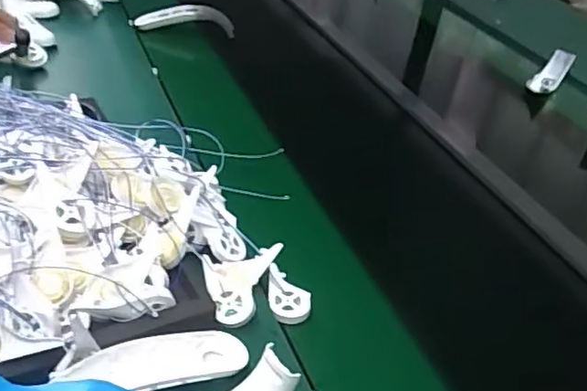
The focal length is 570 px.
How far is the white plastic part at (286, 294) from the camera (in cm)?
63.2
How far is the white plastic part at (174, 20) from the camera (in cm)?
117.8
